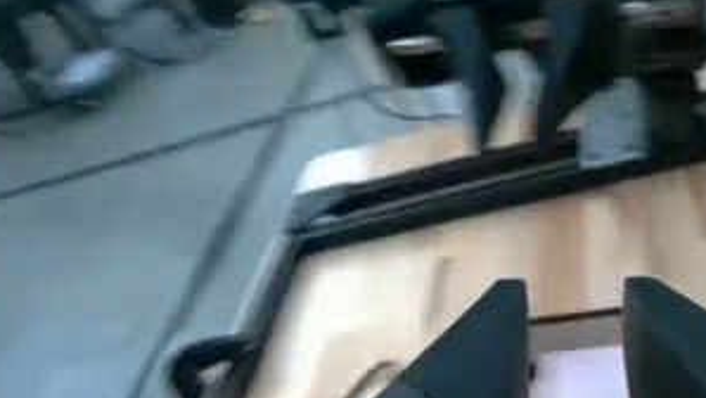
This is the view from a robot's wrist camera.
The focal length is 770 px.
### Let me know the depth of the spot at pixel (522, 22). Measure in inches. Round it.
15 inches.

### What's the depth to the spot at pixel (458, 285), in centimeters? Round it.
61 centimeters.

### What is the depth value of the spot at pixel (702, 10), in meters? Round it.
0.36 meters.

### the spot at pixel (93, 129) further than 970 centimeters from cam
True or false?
False.

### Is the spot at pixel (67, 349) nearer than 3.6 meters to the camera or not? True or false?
True.

